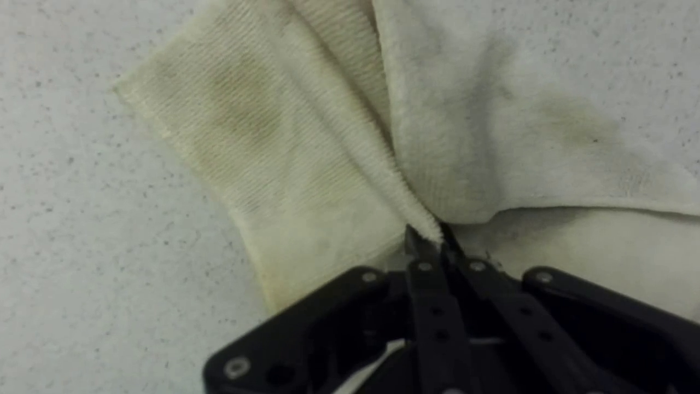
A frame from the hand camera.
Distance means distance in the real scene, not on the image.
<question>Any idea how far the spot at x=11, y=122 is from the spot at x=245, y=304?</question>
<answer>13.5 cm</answer>
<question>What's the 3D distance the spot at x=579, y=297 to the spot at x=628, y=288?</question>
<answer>9.7 cm</answer>
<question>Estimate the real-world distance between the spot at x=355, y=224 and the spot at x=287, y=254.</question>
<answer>3.4 cm</answer>
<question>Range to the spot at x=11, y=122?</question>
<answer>18.0 cm</answer>
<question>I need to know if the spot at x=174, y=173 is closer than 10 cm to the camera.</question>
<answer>No</answer>
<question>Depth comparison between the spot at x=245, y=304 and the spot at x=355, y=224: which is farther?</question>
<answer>The spot at x=245, y=304</answer>
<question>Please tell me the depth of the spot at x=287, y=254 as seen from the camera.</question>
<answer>18.3 cm</answer>
